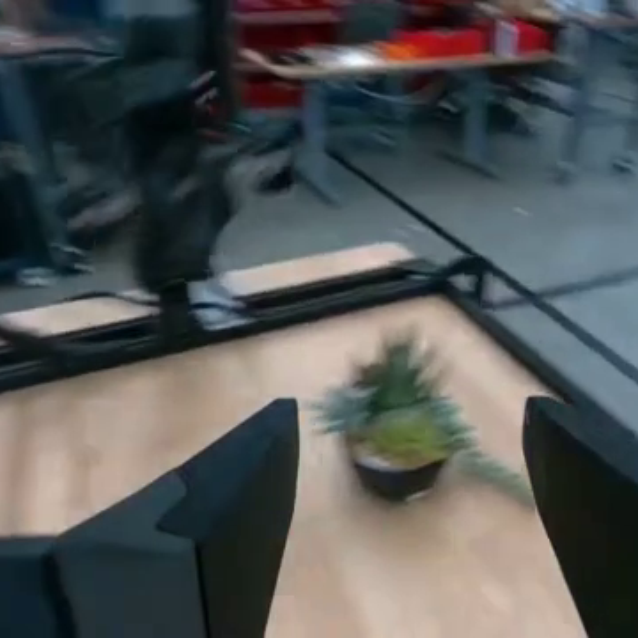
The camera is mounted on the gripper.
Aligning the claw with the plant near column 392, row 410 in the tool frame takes 2 centimetres to the right and 19 centimetres down.
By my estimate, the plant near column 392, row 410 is 50 centimetres from the camera.
